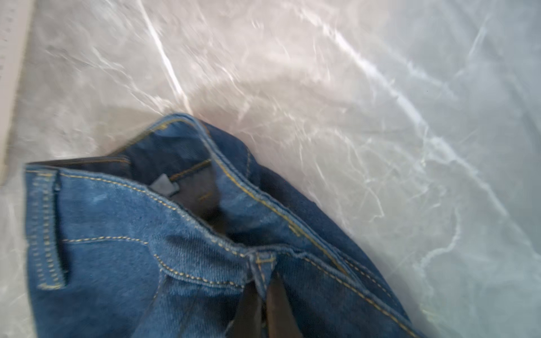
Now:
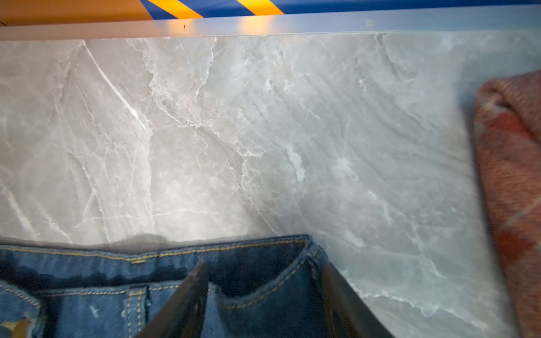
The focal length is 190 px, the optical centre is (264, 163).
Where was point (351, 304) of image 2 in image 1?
on the gripper
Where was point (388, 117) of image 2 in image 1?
out of view
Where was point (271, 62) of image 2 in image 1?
out of view
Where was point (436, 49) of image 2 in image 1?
out of view
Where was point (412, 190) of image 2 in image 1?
out of view
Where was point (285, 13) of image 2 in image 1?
out of view
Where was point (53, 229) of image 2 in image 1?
[415, 76]
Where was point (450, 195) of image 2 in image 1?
out of view
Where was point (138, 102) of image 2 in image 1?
out of view
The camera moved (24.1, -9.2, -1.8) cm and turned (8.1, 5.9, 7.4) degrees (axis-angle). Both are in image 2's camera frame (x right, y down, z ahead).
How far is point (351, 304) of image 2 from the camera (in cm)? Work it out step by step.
Match in image 1: it moves with the camera, so can't triangulate
Depth by eye ≈ 6.3 cm
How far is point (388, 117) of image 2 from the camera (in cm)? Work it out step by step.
Match in image 1: out of view, so can't triangulate
Depth by eye ≈ 13.0 cm
